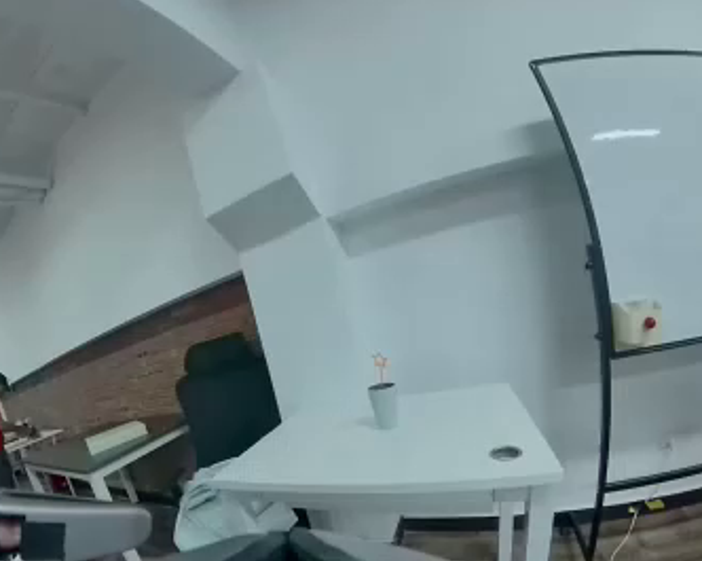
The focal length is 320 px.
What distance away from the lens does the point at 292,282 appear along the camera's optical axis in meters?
1.254

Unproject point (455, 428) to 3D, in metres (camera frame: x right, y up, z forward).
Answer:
(0.276, -0.355, 0.741)

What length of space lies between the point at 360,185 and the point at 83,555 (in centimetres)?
124.6

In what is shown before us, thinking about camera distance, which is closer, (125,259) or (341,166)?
(341,166)

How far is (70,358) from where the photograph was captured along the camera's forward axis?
6.804 ft

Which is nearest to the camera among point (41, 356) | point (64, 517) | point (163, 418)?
point (64, 517)

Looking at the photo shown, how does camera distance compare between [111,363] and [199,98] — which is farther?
[111,363]

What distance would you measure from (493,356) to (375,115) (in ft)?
3.278

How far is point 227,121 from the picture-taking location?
119.0cm

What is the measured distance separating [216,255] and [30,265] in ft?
7.496

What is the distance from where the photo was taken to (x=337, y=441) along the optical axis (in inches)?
31.35

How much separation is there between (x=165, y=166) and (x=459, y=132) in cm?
140.5

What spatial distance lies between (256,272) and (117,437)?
109.2cm

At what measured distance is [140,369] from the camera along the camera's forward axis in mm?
1794

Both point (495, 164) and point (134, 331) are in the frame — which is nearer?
point (495, 164)

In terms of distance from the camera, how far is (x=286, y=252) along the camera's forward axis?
4.154ft

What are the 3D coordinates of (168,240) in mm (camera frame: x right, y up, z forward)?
(-938, 255, 1547)

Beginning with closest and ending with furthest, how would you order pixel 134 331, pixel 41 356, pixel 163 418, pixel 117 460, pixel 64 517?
pixel 64 517
pixel 117 460
pixel 163 418
pixel 134 331
pixel 41 356

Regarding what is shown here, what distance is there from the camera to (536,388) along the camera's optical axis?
1.146 meters

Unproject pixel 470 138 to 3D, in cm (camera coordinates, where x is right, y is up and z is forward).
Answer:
(40.9, 49.3, 111.4)

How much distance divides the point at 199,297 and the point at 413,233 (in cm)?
113.9

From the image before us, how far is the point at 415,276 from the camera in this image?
51.28 inches

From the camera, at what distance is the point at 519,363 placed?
1173 millimetres
